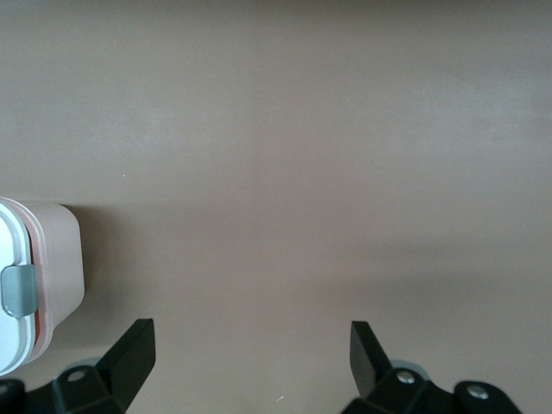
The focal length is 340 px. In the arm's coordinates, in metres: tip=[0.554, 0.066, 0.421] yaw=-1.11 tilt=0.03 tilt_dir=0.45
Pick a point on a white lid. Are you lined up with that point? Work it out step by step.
White lid: pixel (18, 282)
Going straight down, the gripper lands at: (269, 222)
Offset right in the image ≈ -0.316 m
Offset up in the image ≈ -0.050 m
Image right, in the arm's axes = (cos(yaw), sin(yaw)) = (cos(-1.11), sin(-1.11)) = (0.445, -0.896)
Image up, in the arm's axes = (-sin(yaw), cos(yaw)) = (0.896, 0.445)
Move = offset right · image right + offset up · image up = -0.316 · (0.445, -0.896) + (-0.050) · (0.896, 0.445) = (-0.185, 0.261) m
Target = tip + move = (0.554, 0.066) + (-0.185, 0.261) = (0.369, 0.327) m
Distance to move = √((-0.185)² + 0.261²) = 0.320 m
Lined up (within 0.02 m)? 0.320 ≥ 0.02, so no
